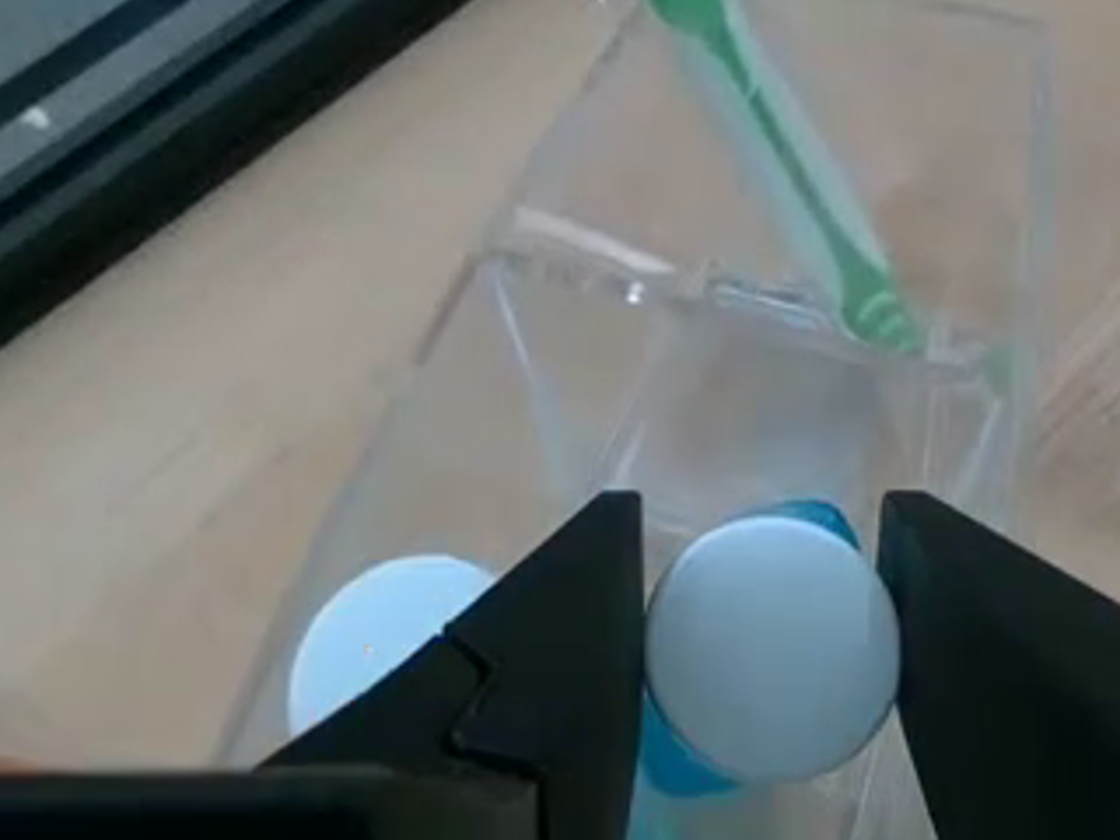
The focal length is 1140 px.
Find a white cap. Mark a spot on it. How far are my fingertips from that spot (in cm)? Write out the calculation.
Where the fingertips would meet: at (758, 531), depth ≈ 11.0 cm
White cap: at (768, 645), depth ≈ 9.2 cm
Forward = object depth - fingertip depth = 9.2 - 11.0 = -1.8 cm
Right of the fingertips ≈ -0.1 cm
Down from the fingertips ≈ 0.6 cm
Distance = sqrt(forward^2 + right^2 + down^2) = sqrt((-1.8)^2 + (-0.1)^2 + 0.6^2) = 1.9 cm
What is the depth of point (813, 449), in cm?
20.7
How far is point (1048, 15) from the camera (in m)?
0.26
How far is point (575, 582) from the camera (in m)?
0.08
